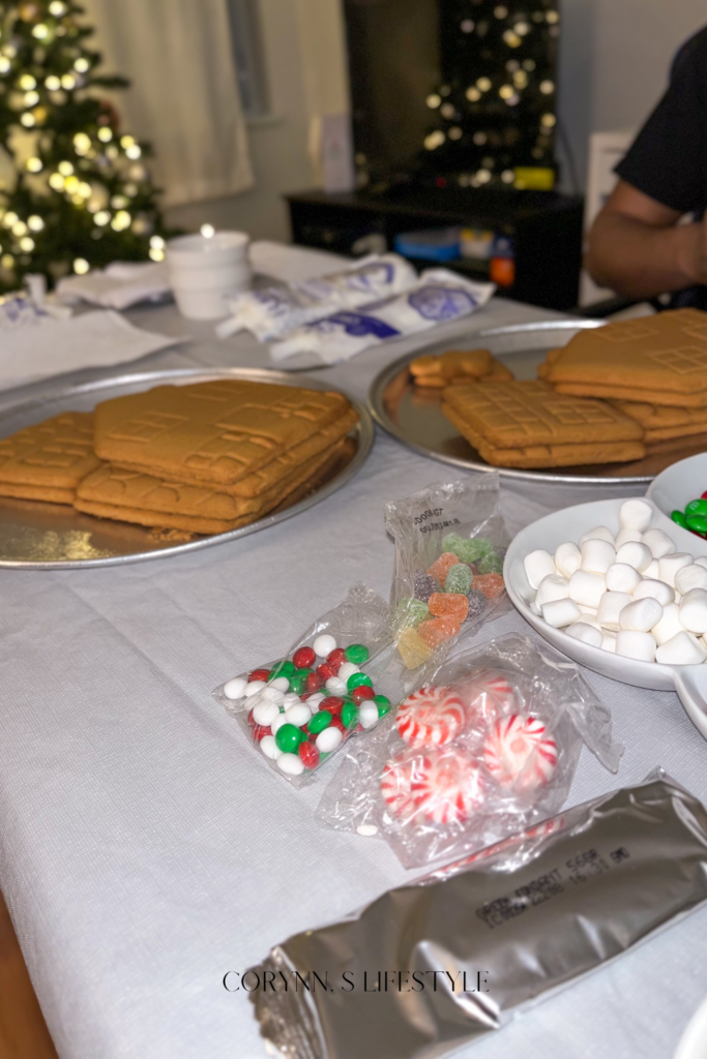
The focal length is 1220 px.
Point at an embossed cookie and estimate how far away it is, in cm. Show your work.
Position in the image: (211, 428)
Edges: (96, 441), (347, 413)
Size in the image = sqrt((347 - 96)**2 + (441 - 413)**2) = 253 px
Physical size ~ 14.8 cm
Depth = focal length * physical size / size in the image = 1220 * 14.8 / 253 = 71.4 cm
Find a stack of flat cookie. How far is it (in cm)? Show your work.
Position in the image: (212, 453)
Edges: (81, 483), (354, 424)
Size in the image = sqrt((354 - 81)**2 + (483 - 424)**2) = 279 px
Physical size ~ 16.2 cm
Depth = focal length * physical size / size in the image = 1220 * 16.2 / 279 = 70.8 cm
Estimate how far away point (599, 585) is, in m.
0.565
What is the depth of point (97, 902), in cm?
48.8
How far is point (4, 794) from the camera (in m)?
0.538
